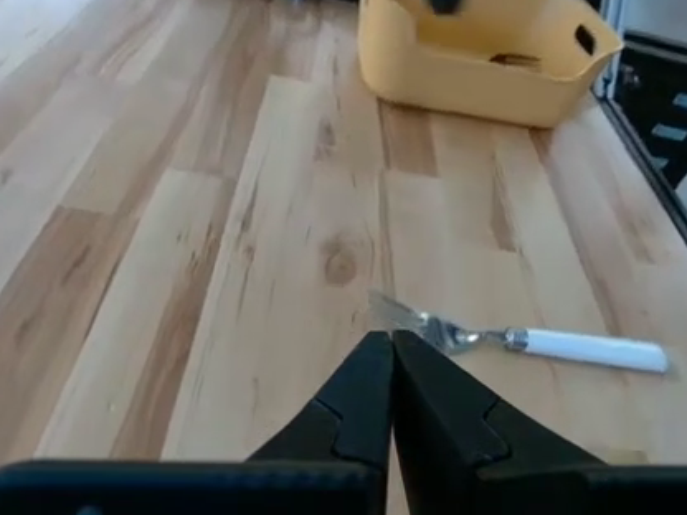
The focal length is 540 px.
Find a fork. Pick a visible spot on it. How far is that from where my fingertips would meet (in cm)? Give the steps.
Where the fingertips would meet: pixel (396, 357), depth ≈ 11.0 cm
Fork: pixel (525, 340), depth ≈ 27.4 cm
Ahead = object depth - fingertip depth = 27.4 - 11.0 = 16.4 cm
Right of the fingertips ≈ 8.2 cm
Down from the fingertips ≈ 2.0 cm
Distance = √(ahead² + right² + down²) = √(16.4² + 8.2² + 2.0²) = 18.4 cm
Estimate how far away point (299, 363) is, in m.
0.243
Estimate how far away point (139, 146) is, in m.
0.331
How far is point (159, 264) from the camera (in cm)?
26.8
